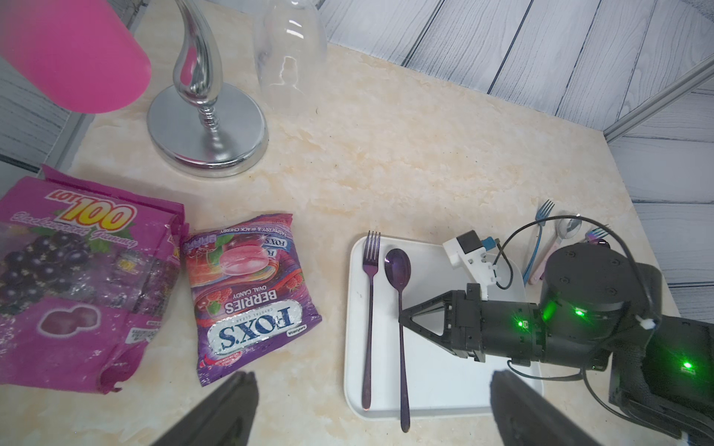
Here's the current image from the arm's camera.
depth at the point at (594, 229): 21.9 in.
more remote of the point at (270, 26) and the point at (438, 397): The point at (438, 397).
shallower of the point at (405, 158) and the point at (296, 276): The point at (296, 276).
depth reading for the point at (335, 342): 12.4 in.
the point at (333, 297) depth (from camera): 13.1 in.
